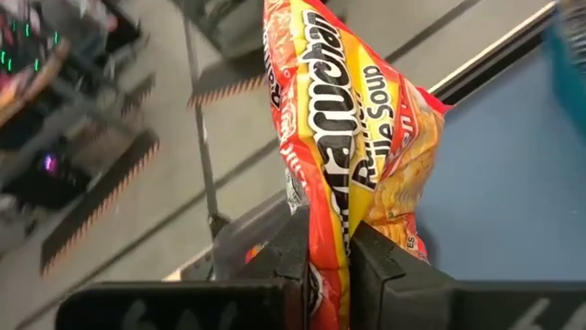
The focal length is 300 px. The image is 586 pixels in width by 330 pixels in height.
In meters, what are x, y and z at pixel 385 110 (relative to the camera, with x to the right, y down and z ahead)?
(0.031, -0.020, 0.102)

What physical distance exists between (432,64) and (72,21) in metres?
3.897

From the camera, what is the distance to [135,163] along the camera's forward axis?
94.72 inches

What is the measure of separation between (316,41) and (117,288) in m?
0.093

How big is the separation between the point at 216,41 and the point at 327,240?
2877mm

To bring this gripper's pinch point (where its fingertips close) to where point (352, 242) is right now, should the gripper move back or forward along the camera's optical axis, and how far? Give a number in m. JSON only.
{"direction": "back", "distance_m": 0.029}

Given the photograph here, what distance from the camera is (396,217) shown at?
113 millimetres

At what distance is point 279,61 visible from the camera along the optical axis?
10.5 cm

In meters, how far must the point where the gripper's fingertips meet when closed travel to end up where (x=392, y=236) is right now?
0.027

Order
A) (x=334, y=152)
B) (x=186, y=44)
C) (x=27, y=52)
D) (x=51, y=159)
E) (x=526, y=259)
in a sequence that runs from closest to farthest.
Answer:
(x=334, y=152) < (x=526, y=259) < (x=27, y=52) < (x=51, y=159) < (x=186, y=44)

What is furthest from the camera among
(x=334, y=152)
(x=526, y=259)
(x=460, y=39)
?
(x=460, y=39)

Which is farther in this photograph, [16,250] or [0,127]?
[16,250]

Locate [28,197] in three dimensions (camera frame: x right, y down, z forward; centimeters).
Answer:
(-226.3, 25.2, 248.8)

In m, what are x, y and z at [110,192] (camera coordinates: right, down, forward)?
(-1.499, 0.204, 2.381)

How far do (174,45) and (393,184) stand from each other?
3.786 metres

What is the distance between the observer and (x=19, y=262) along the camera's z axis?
8.356ft

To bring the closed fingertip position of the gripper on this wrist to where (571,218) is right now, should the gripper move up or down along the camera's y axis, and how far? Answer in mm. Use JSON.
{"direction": "down", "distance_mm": 22}

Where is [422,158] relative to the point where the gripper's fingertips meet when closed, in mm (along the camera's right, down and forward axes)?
(38, -23, 3)

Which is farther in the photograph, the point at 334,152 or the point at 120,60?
the point at 120,60

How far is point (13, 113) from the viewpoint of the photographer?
219.8 centimetres

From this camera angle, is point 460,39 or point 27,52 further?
point 27,52

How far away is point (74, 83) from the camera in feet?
7.959

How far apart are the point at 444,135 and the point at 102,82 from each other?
10.533 feet

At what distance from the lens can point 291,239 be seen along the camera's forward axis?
77 millimetres

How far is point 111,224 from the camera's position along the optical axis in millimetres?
2135

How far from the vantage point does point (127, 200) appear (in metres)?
2.186

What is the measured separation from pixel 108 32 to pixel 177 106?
2.070m
